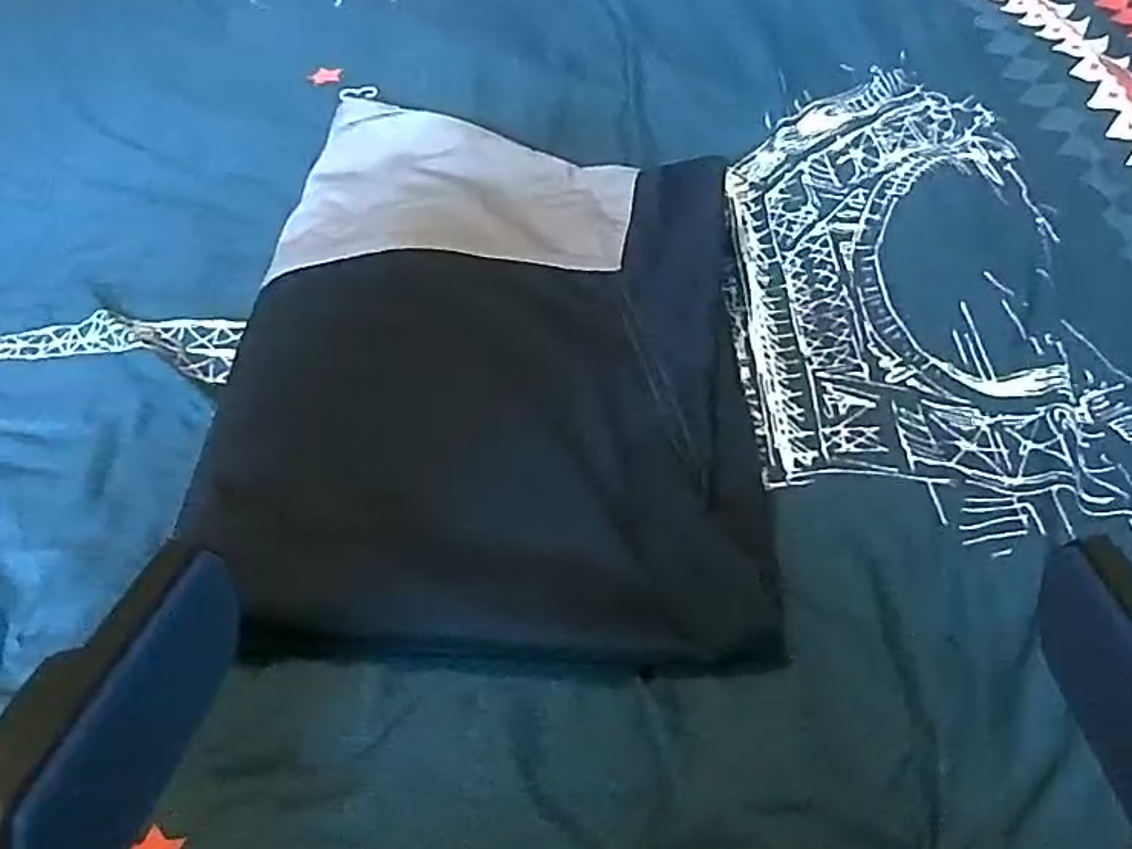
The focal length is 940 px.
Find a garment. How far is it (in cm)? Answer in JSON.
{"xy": [493, 456], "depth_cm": 39.8}
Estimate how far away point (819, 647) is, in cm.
34.7
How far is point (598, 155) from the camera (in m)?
0.596
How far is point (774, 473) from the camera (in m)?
0.415
